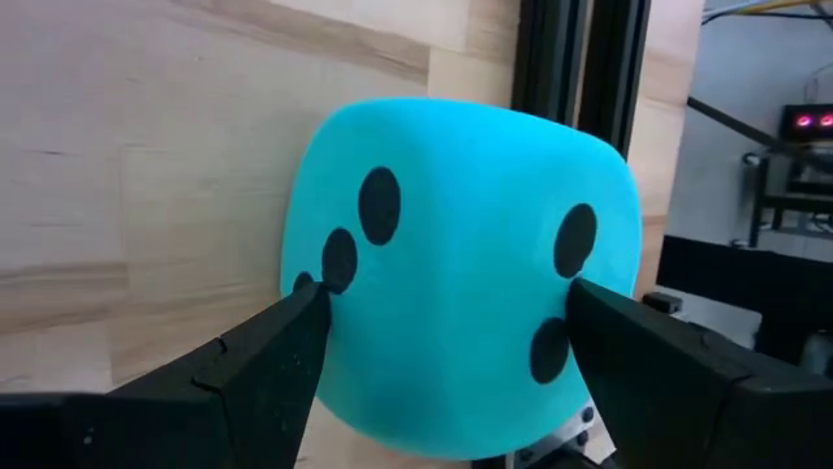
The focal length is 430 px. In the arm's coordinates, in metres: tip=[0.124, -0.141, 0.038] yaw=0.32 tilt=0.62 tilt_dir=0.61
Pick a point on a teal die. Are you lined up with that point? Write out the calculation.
Teal die: at (464, 282)
Spot straight below the gripper: (455, 304)
Error right in the image ≈ -0.013 m (measured in the arm's xy plane; from this camera angle, the point appears right of the landing spot)
Error up in the image ≈ 0.014 m
Image right, in the arm's axes = (cos(yaw), sin(yaw)) = (cos(0.32), sin(0.32)) = (0.949, 0.315)
Image up, in the arm's axes = (-sin(yaw), cos(yaw)) = (-0.315, 0.949)
Move = error right · image right + error up · image up = -0.013 · (0.949, 0.315) + 0.014 · (-0.315, 0.949) = (-0.017, 0.009) m
Target = tip + move = (0.124, -0.141) + (-0.017, 0.009) = (0.107, -0.132) m
Distance to move = √((-0.017)² + 0.009²) = 0.019 m
Lined up (within 0.02 m)? 0.019 < 0.02, so yes
